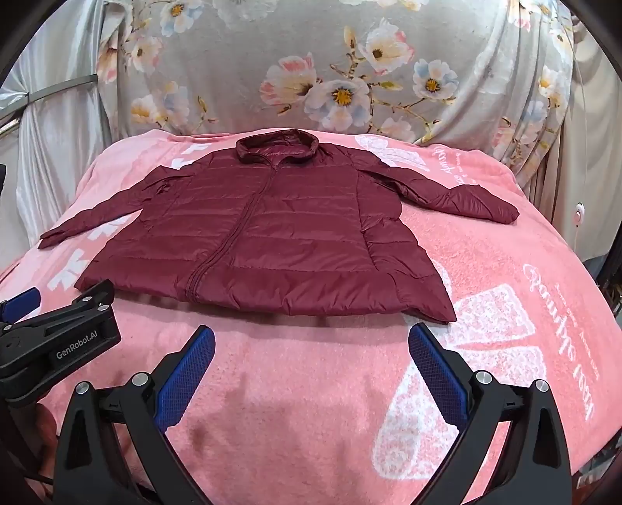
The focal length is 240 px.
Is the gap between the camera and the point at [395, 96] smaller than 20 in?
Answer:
No
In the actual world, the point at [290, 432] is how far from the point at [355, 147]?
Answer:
28.8 in
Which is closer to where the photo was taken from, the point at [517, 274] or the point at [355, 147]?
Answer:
The point at [517, 274]
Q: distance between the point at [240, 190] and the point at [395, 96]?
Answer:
23.2 in
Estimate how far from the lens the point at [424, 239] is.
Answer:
14.6 in
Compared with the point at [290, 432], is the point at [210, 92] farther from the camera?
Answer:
Yes
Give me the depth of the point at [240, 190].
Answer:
18.0 in
